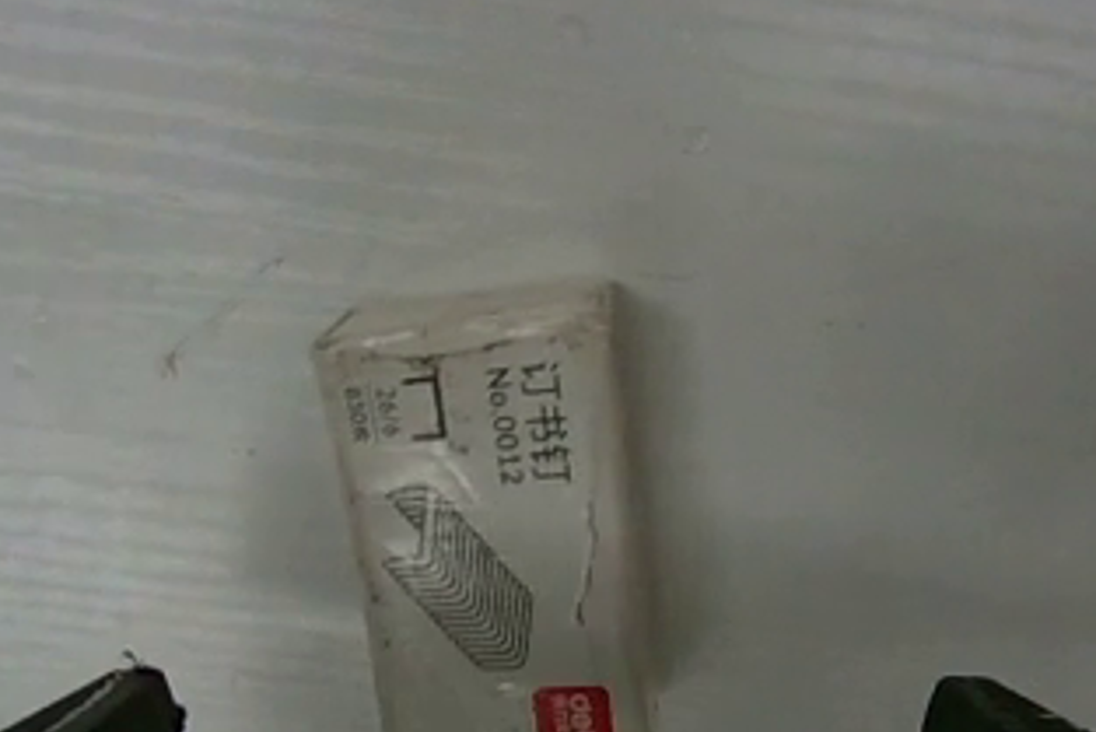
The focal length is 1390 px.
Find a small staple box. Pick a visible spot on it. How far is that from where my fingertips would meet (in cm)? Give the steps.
Where the fingertips would meet: at (541, 706), depth ≈ 14.9 cm
Small staple box: at (488, 530), depth ≈ 14.6 cm
Forward = object depth − fingertip depth = 14.6 − 14.9 = -0.3 cm
Right of the fingertips ≈ -0.6 cm
Down from the fingertips ≈ -1.9 cm
Total distance = √(forward² + right² + down²) = √((-0.3)² + (-0.6)² + (-1.9)²) = 2.0 cm
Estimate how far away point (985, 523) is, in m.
0.16
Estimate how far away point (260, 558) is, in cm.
16.5
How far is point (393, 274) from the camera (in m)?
0.15
